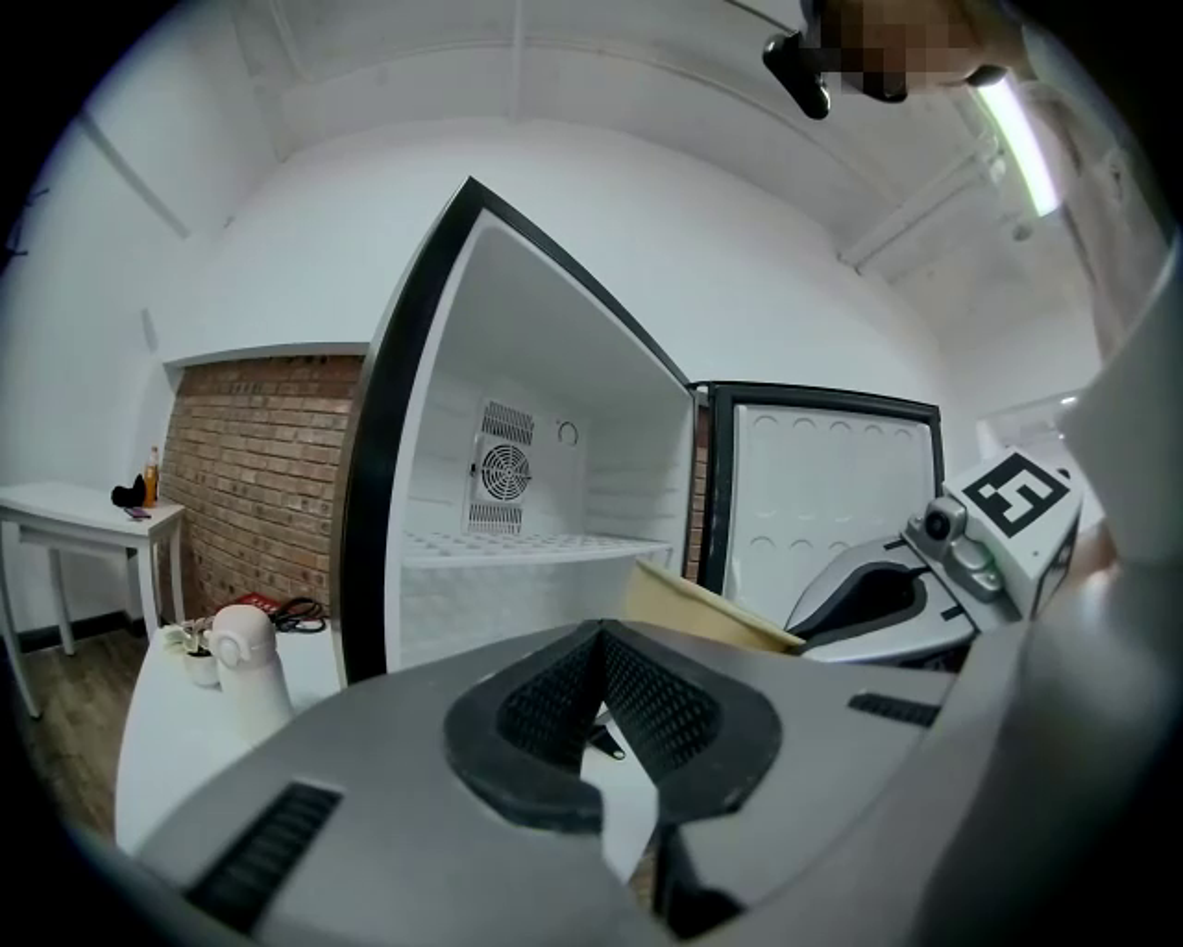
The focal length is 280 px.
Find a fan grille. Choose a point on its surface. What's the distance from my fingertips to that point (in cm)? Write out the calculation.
Where the fingertips would meet: at (612, 603), depth ≈ 11.0 cm
Fan grille: at (503, 468), depth ≈ 38.3 cm
Ahead = object depth − fingertip depth = 38.3 − 11.0 = 27.3 cm
Right of the fingertips ≈ -13.5 cm
Down from the fingertips ≈ -6.3 cm
Total distance = √(ahead² + right² + down²) = √(27.3² + (-13.5)² + (-6.3)²) = 31.1 cm
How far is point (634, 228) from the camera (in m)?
0.88
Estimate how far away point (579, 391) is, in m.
0.42
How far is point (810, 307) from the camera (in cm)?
102.8
